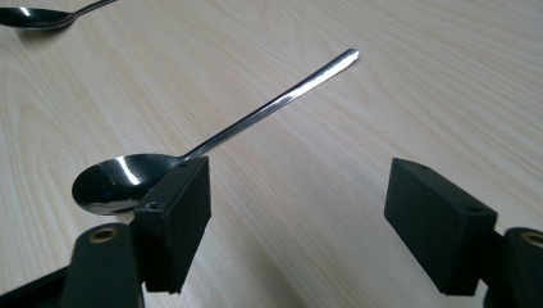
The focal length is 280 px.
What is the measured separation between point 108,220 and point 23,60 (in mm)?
153

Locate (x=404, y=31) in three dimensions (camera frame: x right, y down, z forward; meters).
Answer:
(0.097, -0.089, 0.201)

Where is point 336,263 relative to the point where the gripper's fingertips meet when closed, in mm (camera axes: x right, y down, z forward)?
(21, 44, 16)

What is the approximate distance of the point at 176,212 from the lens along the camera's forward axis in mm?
70

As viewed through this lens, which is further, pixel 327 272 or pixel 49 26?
pixel 49 26

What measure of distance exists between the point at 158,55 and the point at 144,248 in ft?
0.554

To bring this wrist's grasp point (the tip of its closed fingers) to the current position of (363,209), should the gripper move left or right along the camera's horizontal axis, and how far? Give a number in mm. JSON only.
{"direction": "right", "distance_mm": 37}

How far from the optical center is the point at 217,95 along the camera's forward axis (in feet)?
0.588

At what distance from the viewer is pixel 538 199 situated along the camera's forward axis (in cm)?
13.9

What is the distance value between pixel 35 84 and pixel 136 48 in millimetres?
71

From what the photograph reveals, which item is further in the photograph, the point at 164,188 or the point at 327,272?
the point at 327,272

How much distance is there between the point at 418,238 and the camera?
0.081m

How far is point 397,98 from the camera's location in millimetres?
173

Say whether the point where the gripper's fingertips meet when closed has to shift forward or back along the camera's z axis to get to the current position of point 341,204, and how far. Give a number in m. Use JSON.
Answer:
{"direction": "forward", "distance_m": 0.029}

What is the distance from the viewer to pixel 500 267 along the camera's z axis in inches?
2.41

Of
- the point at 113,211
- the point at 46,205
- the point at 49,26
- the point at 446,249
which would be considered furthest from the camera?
the point at 49,26

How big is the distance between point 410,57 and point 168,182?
0.596 ft

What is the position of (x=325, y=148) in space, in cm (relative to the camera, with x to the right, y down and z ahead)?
(3.1, -0.3, 15.8)

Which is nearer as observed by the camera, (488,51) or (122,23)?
(488,51)

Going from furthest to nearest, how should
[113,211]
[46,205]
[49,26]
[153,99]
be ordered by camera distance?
[49,26]
[153,99]
[46,205]
[113,211]

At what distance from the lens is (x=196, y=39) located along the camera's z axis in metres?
0.206

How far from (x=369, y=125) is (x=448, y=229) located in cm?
10.3

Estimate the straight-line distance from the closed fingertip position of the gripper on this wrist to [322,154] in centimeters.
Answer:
4.8

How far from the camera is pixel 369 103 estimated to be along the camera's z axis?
171 mm

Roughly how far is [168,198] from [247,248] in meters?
0.073

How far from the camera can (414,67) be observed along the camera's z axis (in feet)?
0.604

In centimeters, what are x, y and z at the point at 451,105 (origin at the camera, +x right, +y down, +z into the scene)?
(11.0, -2.9, 16.8)
